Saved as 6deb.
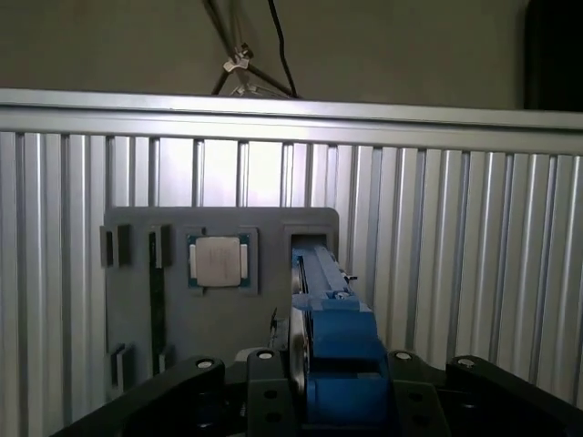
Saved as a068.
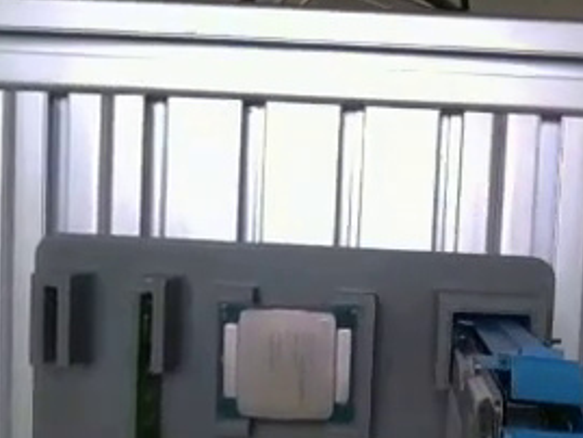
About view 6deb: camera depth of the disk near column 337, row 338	10.0 centimeters.
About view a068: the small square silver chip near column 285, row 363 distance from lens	32.4 centimeters.
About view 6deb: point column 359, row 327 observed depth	10.2 centimeters.
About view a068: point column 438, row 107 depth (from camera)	34.1 centimeters.
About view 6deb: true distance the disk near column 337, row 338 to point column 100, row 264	29.0 centimeters.
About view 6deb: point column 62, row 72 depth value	108.0 centimeters.
